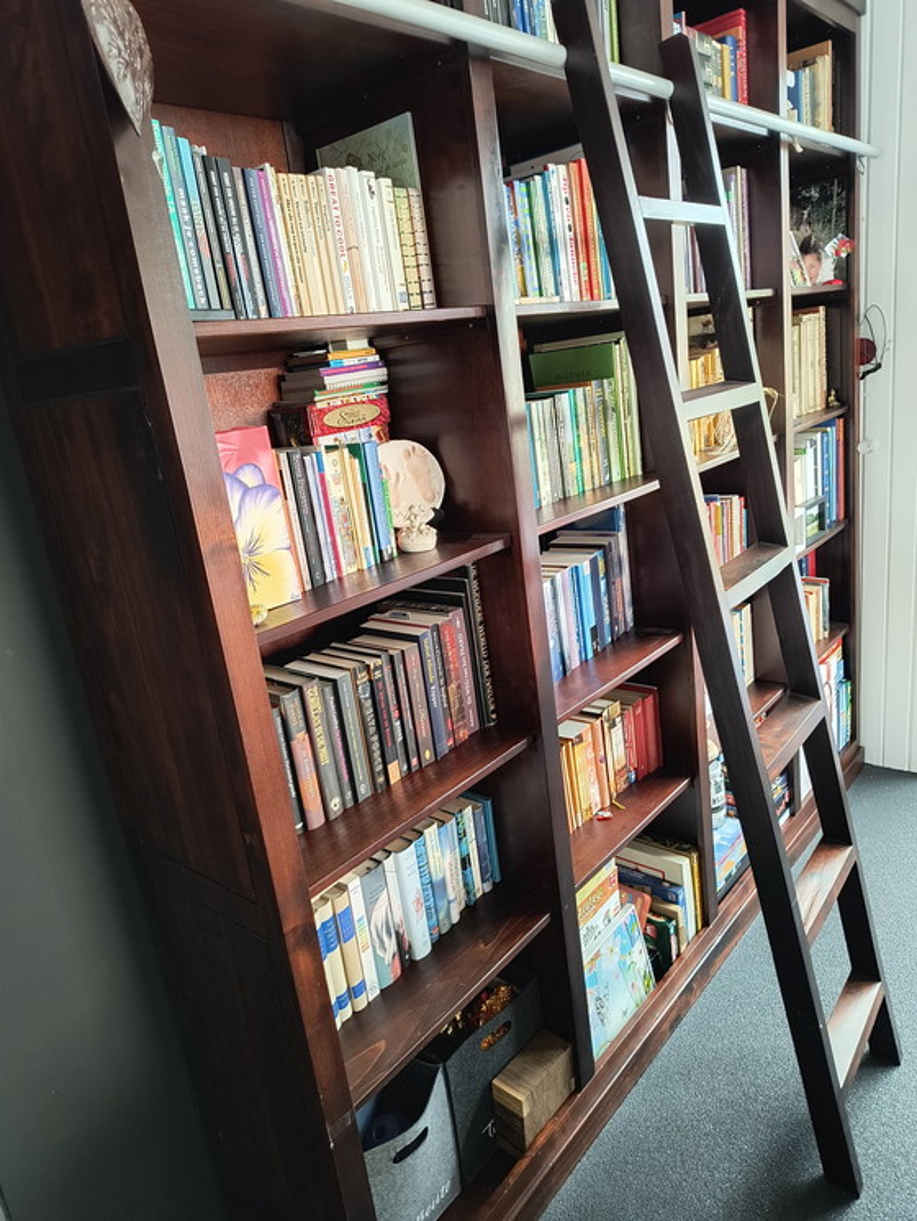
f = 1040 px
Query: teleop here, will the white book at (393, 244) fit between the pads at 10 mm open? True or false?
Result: False.
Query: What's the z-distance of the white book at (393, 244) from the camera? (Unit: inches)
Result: 63.3 in.
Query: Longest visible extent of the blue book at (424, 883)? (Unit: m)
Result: 0.188 m.
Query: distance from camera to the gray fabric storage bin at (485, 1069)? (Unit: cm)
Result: 185.6 cm.
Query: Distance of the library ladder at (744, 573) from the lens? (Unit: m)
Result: 1.802 m.
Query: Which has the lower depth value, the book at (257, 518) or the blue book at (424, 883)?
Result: The book.
